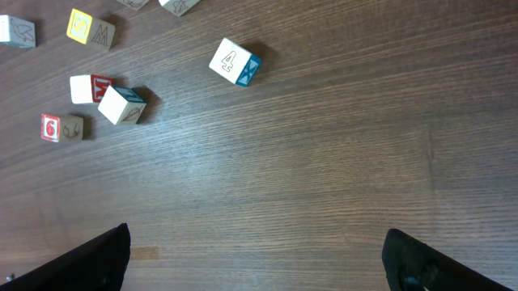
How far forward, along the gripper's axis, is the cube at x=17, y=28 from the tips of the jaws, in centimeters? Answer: Approximately 27.2 cm.
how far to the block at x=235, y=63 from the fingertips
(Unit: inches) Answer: Approximately 6.7 in.
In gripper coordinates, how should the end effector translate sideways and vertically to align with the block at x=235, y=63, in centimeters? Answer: Left by 2.0 cm, up by 4.1 cm.
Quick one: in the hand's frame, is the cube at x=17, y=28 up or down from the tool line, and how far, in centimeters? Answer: Up by 6.8 cm.
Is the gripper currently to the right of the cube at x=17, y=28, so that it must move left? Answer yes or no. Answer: Yes.
